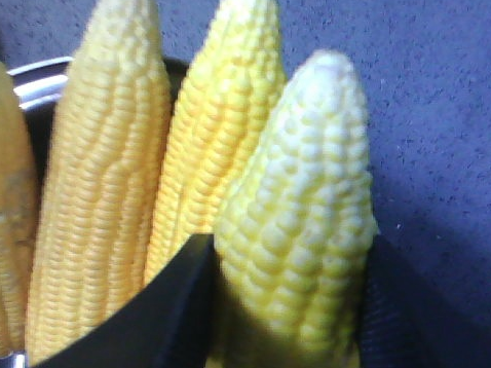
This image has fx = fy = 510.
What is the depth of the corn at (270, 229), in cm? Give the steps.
Physical span ≈ 3.4 cm
Edge pixels: (214, 224), (371, 240)
Span in the image = √((371 - 214)² + (240 - 224)²) = 158 px
Depth = focal length × physical span / span in the image = 510 × 3.4 / 158 = 11.0 cm
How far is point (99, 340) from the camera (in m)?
0.074
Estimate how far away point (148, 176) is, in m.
0.198
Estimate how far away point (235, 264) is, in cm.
10.6
